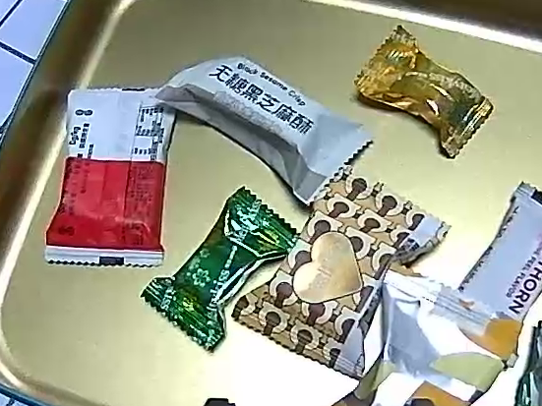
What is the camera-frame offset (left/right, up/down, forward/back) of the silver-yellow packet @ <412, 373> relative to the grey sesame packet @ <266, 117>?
Right 5.2 cm / down 9.2 cm / back 2.7 cm
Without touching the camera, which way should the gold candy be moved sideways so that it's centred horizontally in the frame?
Left
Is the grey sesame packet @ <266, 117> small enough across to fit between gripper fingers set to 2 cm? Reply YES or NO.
NO
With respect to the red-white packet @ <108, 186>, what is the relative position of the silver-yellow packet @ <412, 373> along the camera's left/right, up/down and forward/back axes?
Right 11.4 cm / down 6.7 cm / back 3.2 cm
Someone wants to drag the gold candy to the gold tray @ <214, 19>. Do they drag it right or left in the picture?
Left
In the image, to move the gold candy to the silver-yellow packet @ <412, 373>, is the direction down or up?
Down
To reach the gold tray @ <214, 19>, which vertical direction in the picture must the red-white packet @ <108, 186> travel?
Up
